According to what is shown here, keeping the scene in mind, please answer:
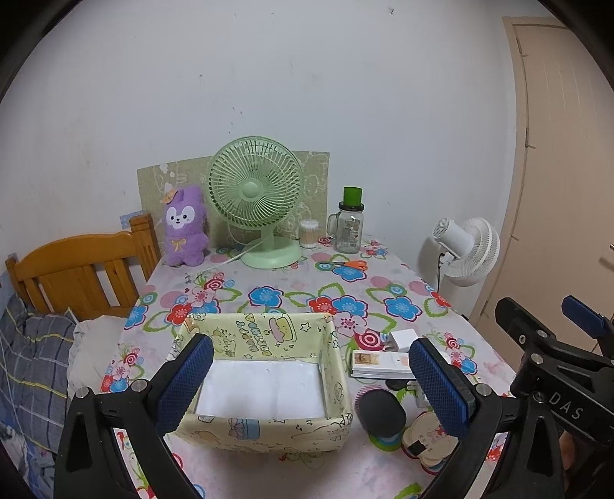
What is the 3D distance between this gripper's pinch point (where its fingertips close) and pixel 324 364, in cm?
17.8

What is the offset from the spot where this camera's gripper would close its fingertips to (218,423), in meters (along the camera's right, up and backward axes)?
(-0.078, -0.099, -0.029)

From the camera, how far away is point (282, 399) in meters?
0.276

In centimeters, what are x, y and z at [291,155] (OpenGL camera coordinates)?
(-3.6, 23.1, -44.4)

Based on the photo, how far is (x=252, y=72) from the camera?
1.569 ft

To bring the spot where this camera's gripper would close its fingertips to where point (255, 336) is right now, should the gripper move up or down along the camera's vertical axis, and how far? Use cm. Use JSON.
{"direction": "down", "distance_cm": 5.8}

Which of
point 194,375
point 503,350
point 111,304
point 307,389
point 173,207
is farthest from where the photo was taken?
point 503,350

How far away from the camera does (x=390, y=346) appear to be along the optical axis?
1.206ft

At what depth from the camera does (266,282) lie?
537 millimetres

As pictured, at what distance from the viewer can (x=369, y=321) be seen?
0.426 metres

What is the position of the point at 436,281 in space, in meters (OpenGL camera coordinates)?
(0.636, -0.064, -1.058)

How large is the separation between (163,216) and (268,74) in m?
0.506

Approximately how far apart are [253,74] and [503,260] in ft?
4.716

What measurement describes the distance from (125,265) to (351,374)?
0.753 m

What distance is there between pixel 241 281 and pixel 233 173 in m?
0.248

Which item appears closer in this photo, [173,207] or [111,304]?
[173,207]

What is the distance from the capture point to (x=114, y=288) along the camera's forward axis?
2.047ft

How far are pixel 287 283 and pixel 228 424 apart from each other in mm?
387

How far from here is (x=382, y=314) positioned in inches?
17.37

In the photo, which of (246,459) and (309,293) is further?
(309,293)

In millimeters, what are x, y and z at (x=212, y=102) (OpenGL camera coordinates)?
(-270, 462, -497)

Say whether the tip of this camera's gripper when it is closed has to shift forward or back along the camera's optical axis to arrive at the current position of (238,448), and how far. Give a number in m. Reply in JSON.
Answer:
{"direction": "forward", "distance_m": 0.060}

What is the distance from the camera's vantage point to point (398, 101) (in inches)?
23.83

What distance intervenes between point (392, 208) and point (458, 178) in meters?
0.370

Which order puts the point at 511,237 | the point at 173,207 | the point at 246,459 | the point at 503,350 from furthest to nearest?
the point at 503,350 → the point at 511,237 → the point at 173,207 → the point at 246,459

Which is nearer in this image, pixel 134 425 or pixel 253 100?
pixel 134 425

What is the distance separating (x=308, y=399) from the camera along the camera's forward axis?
0.912 feet
